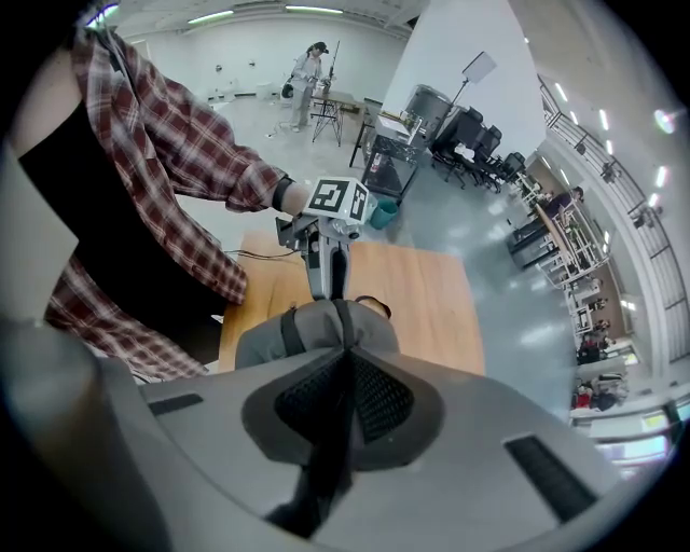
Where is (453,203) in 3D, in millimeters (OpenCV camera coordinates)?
(1529, -986, 2038)

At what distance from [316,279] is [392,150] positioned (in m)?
1.36

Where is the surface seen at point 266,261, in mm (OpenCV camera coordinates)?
(-285, -32, 532)

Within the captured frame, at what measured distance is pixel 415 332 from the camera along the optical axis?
0.54 metres

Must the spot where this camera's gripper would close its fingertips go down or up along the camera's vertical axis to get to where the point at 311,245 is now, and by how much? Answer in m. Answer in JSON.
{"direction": "up", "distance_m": 0.093}

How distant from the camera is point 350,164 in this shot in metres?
2.21

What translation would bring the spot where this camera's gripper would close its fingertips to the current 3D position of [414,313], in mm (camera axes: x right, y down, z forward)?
(251, 104, 461)

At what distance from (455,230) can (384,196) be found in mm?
1010

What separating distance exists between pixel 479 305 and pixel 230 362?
2.06m

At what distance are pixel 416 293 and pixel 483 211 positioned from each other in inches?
111.93

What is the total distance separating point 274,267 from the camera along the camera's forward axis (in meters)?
0.53

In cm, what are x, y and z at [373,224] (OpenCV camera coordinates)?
(27.5, -50.4, 173.6)

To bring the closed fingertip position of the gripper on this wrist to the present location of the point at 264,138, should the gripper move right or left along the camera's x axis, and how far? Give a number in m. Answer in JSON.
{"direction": "left", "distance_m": 1.398}

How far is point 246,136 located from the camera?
2051mm

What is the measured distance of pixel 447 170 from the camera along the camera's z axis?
2.51 meters

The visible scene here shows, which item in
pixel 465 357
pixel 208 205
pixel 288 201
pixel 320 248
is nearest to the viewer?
pixel 320 248

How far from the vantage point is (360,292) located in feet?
1.83

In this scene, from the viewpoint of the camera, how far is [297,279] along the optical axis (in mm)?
529

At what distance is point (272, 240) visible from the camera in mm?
569

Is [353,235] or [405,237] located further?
[405,237]

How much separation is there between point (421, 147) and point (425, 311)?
1368 mm

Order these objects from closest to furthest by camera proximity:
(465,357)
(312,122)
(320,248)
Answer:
(320,248), (465,357), (312,122)

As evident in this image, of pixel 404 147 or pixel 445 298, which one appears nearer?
pixel 445 298

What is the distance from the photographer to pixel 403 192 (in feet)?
5.02

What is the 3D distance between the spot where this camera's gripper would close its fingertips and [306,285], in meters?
0.44

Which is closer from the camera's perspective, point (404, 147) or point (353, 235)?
point (353, 235)

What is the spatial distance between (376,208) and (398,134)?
72.1 cm
